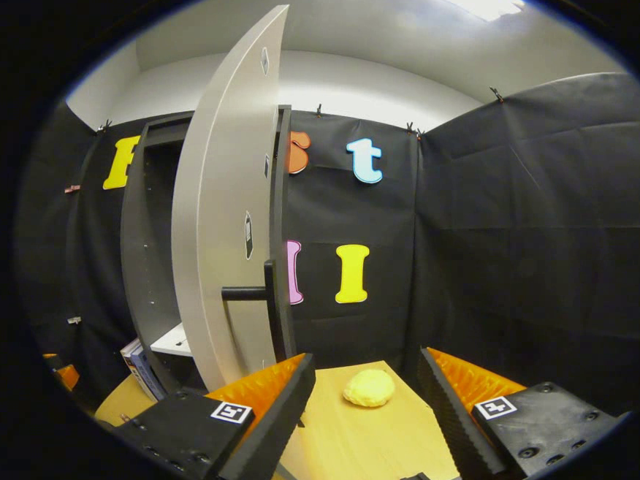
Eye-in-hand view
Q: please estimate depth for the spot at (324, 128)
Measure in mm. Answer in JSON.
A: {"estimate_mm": 1026}
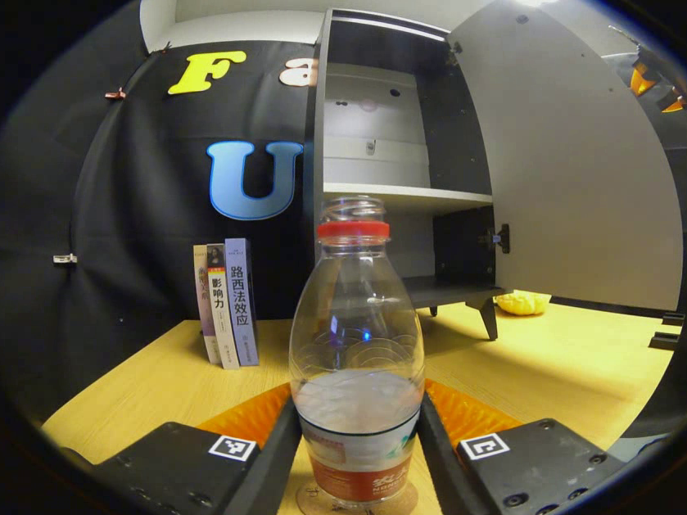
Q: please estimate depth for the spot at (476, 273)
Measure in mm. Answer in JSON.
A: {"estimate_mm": 539}
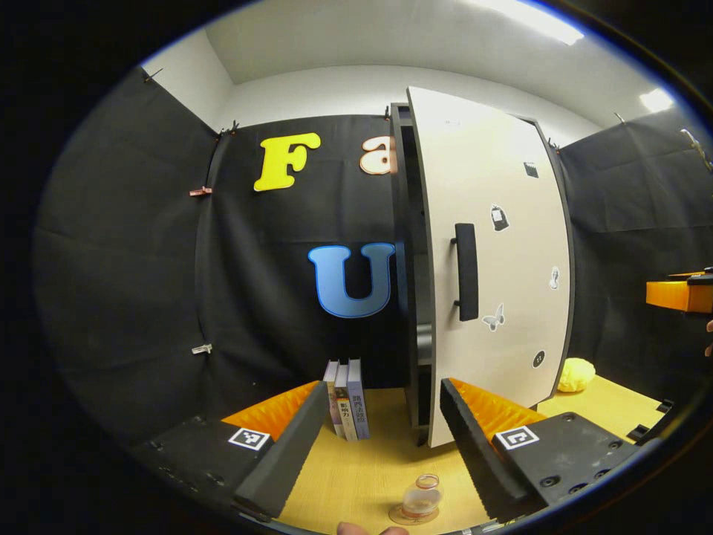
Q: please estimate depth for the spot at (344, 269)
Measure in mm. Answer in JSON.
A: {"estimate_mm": 878}
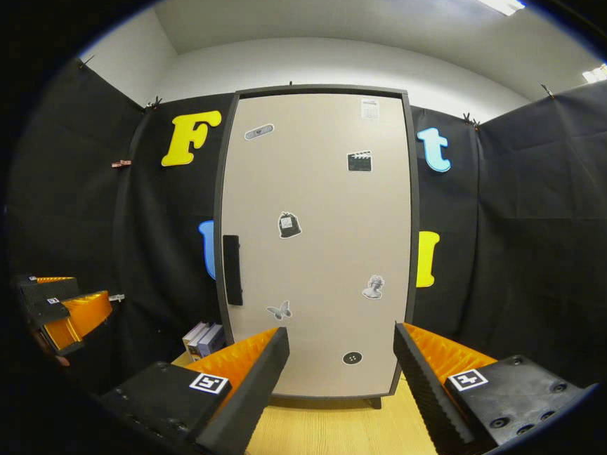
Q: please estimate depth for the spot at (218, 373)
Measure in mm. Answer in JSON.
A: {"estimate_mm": 83}
